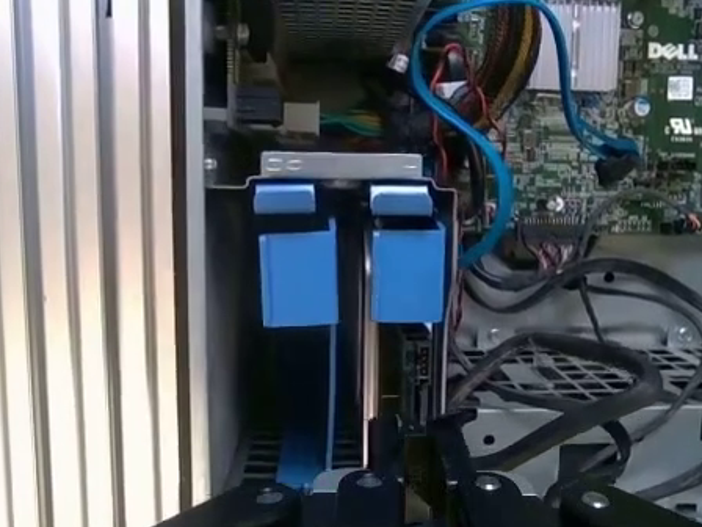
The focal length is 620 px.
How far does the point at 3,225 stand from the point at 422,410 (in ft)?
0.791

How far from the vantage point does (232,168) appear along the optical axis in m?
0.181

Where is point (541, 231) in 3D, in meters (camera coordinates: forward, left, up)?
(0.311, -0.096, 0.016)

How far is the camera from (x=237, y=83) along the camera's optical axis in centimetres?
18.2

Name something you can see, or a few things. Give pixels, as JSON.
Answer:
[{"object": "dark wire connector", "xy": [422, 364]}, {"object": "blue cable", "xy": [491, 151]}]

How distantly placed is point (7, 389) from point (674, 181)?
0.361 metres

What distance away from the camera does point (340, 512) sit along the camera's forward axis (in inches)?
3.92

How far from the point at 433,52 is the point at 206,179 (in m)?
0.140

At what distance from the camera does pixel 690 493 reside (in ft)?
0.816

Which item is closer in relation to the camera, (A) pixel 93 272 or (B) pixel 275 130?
(B) pixel 275 130

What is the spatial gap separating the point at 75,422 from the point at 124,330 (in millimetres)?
55

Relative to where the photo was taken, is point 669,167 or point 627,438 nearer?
point 627,438

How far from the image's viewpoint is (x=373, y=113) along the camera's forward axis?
0.249 meters

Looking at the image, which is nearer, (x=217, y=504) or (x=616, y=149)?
(x=217, y=504)

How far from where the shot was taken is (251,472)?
9.06 inches

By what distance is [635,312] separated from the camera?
0.335 m

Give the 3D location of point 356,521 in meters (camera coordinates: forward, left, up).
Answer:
(0.096, -0.001, -0.039)

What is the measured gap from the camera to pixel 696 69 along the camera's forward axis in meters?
0.309
